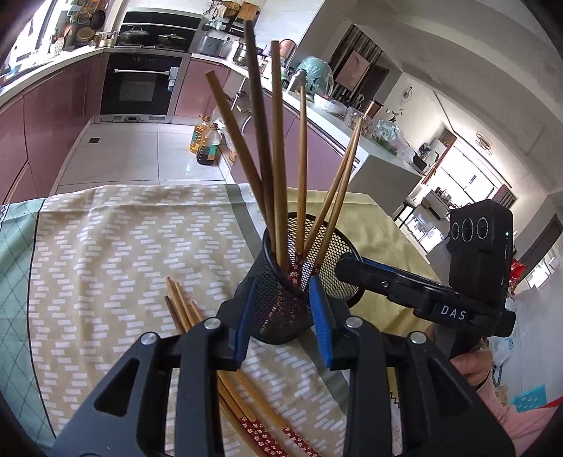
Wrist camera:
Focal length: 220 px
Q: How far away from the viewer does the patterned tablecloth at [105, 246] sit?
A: 16.9 centimeters
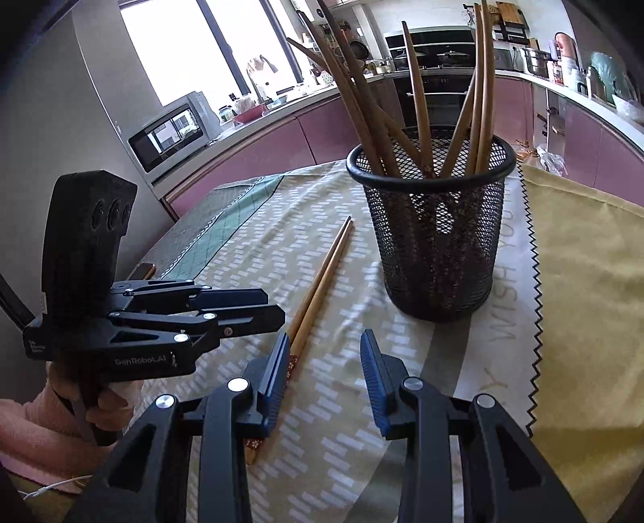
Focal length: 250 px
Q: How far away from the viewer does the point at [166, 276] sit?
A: 31.9 centimeters
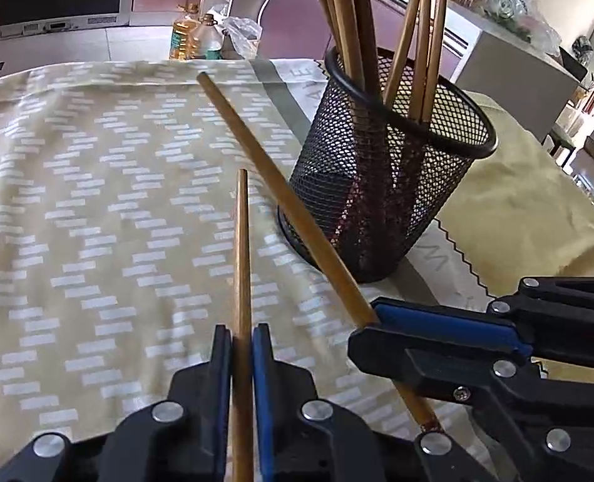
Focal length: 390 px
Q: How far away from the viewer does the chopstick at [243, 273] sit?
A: 13.6 centimeters
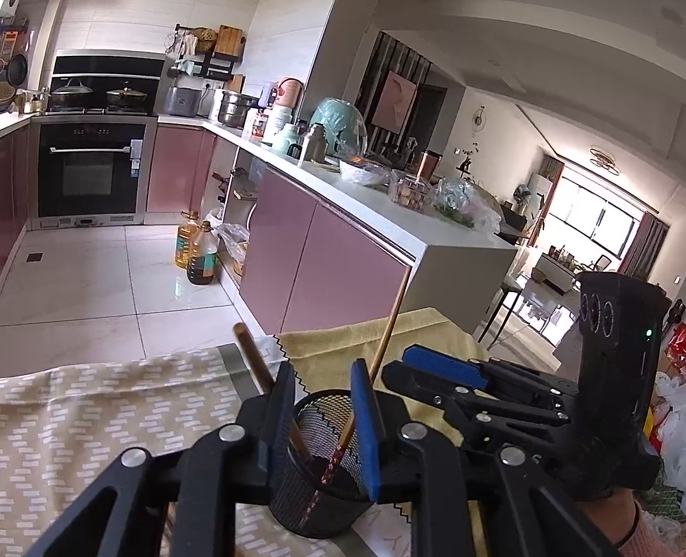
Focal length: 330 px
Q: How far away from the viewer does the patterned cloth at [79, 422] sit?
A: 19.5 centimeters
